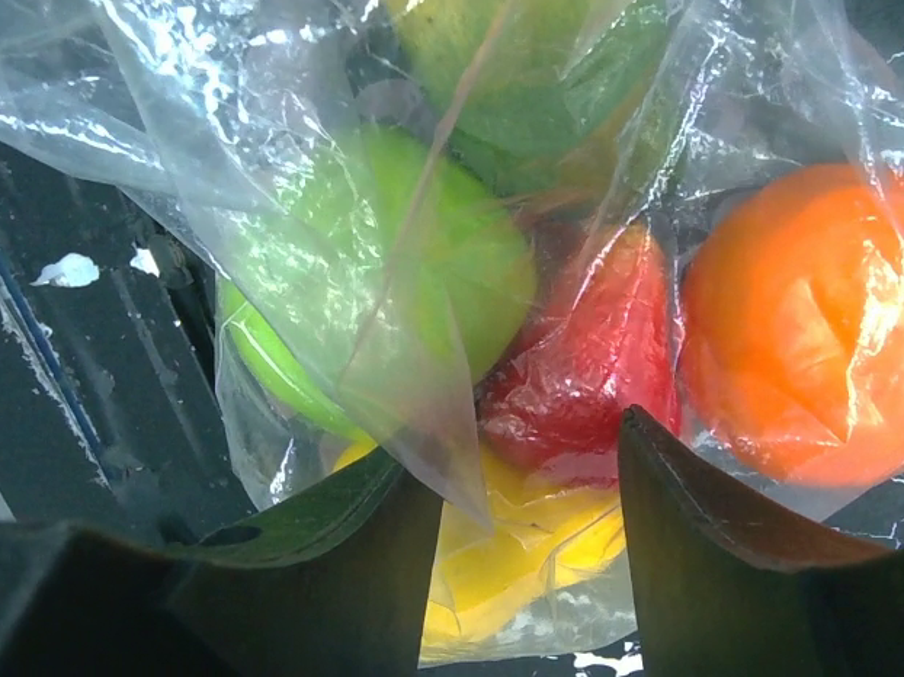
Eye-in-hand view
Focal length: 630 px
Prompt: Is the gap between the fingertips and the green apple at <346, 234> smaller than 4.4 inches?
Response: Yes.

